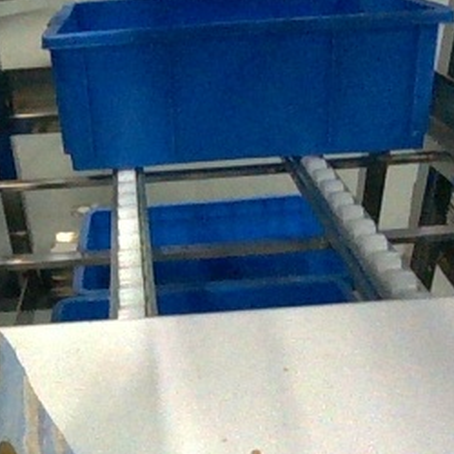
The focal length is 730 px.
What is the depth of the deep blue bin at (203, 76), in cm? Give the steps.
Physical size ≈ 43.8 cm
Opposite edges: (56, 87), (431, 61)
Size in the image = √((431 − 56)² + (87 − 61)²) = 376 px
Distance = focal length × physical size / size in the image = 730 × 43.8 / 376 = 85.0 cm
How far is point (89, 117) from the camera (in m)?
0.868
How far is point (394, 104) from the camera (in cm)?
86.2
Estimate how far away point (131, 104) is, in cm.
85.9
